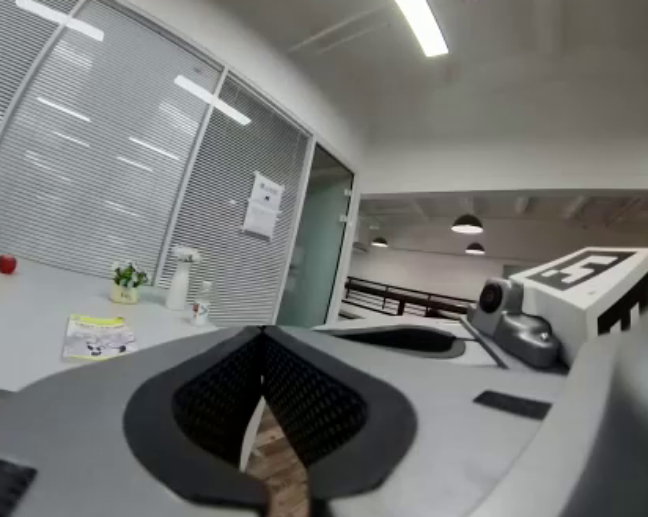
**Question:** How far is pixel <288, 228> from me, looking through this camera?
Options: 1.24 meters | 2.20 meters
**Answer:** 2.20 meters

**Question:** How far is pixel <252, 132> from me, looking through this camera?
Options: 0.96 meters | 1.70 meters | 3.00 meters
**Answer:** 1.70 meters

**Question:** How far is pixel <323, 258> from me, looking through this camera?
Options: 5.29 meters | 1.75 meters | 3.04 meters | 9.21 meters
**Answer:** 3.04 meters

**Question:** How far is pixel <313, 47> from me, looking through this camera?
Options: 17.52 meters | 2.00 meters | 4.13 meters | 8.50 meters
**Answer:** 2.00 meters

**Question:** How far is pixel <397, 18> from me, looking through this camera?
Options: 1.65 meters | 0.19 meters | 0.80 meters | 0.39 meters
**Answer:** 1.65 meters

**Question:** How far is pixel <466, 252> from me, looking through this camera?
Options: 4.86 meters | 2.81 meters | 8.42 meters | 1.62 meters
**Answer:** 4.86 meters

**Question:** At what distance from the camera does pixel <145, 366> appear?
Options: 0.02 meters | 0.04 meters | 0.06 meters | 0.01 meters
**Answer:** 0.06 meters

